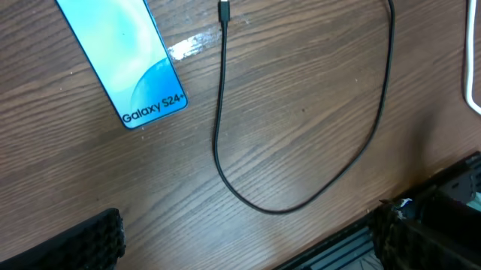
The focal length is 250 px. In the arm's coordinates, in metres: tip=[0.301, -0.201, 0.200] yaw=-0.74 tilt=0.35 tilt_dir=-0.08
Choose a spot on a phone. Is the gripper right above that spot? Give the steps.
Phone: at (113, 23)
Spot straight below the gripper: (191, 122)
Offset right in the image ~ -0.072 m
Offset up in the image ~ 0.103 m
Image right, in the arm's axes = (cos(yaw), sin(yaw)) = (cos(-0.74), sin(-0.74)) = (0.738, -0.674)
Image up, in the arm's axes = (-sin(yaw), cos(yaw)) = (0.674, 0.738)
Move = offset right * image right + offset up * image up = -0.072 * (0.738, -0.674) + 0.103 * (0.674, 0.738) = (0.016, 0.125) m
Target = tip + move = (0.301, -0.201) + (0.016, 0.125) = (0.317, -0.076) m
Length of the move = sqrt(0.016**2 + 0.125**2) = 0.126 m
Lined up (within 0.02 m)? 0.126 >= 0.02, so no
